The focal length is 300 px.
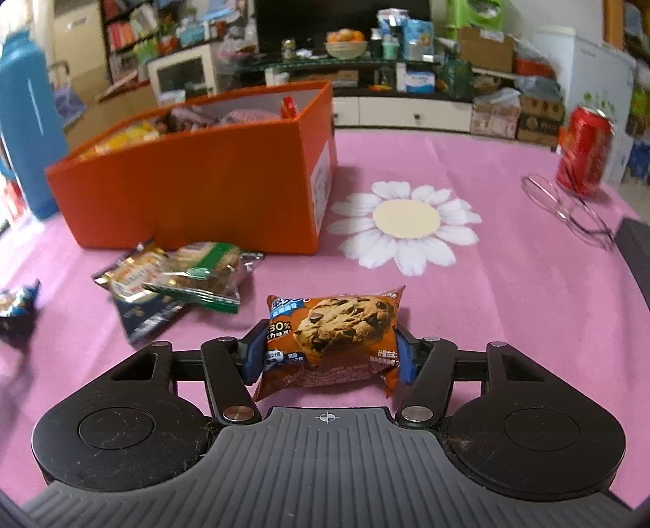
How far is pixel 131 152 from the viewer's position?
180mm

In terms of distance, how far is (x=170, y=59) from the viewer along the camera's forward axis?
53.06 inches

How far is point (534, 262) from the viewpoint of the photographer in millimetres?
205

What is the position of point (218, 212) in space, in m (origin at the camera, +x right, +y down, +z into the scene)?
(-0.083, -0.031, 0.210)

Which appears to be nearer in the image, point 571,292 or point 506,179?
point 571,292

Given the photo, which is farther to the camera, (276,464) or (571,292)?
(571,292)

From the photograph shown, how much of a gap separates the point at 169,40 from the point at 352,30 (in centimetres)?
110.0

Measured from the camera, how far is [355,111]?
137.9 cm

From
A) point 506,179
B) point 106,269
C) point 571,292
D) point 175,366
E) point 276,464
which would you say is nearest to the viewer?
point 276,464

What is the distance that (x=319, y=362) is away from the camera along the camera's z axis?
0.117 metres

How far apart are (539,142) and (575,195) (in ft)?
4.448

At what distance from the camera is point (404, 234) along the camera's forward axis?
24.4 centimetres

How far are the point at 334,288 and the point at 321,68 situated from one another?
153.7 centimetres

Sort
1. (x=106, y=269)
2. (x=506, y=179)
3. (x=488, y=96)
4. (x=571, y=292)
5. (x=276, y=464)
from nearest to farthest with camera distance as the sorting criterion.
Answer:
(x=276, y=464) → (x=571, y=292) → (x=106, y=269) → (x=506, y=179) → (x=488, y=96)

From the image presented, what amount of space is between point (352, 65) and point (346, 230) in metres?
1.419

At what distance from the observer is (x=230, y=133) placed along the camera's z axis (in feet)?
0.553

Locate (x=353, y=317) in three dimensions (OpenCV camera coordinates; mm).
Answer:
(9, 26, 124)

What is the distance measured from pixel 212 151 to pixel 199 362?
141mm

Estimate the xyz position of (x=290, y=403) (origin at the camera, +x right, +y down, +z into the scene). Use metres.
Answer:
(-0.020, 0.074, 0.135)

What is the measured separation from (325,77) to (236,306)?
1541 mm

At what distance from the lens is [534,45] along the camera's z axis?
3.887 ft

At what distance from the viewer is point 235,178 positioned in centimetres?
19.0

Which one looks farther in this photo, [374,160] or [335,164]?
[374,160]
